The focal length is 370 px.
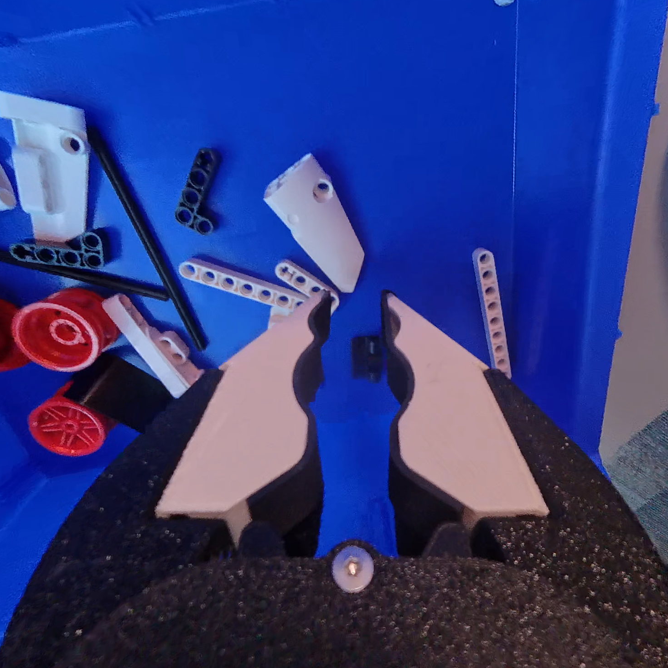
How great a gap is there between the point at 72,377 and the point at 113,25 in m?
0.14

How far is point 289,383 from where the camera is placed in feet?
0.30

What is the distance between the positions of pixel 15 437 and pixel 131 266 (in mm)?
115

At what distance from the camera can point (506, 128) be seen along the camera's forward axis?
144 millimetres

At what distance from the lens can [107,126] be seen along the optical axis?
0.474 feet

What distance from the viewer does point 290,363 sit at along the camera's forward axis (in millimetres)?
99

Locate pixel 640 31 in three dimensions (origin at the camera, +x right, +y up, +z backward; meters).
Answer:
(0.083, 0.081, -0.092)

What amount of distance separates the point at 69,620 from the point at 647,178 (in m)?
0.23

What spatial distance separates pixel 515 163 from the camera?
149mm

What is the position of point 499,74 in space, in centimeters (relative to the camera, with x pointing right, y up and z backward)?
(6.5, 10.0, -13.6)

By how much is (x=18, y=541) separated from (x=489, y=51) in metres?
0.29

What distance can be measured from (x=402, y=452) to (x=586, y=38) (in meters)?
0.13

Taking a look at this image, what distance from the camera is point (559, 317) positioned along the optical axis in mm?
141

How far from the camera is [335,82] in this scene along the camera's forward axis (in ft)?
0.45

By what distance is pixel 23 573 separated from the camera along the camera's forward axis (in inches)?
6.63

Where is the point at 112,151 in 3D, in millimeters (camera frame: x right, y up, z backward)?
(-83, 69, -148)

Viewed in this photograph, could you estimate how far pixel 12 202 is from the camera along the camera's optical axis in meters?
0.15

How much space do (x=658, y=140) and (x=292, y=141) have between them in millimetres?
156
